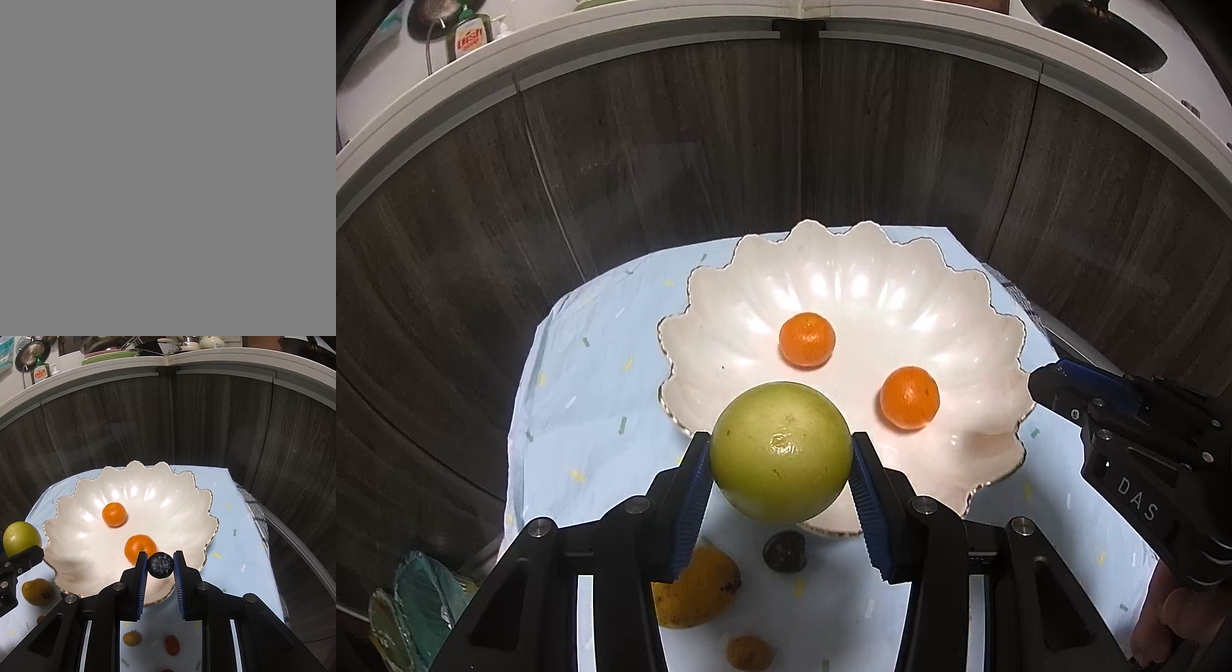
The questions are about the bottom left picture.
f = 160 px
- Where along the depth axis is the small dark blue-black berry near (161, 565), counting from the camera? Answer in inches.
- 4.3in.
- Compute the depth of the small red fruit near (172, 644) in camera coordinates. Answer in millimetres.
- 138mm.
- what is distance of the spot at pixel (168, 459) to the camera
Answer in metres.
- 0.684m.
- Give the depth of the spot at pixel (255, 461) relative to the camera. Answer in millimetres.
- 346mm.
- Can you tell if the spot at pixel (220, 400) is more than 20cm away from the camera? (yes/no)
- Yes.
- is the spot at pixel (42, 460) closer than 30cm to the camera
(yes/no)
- No.
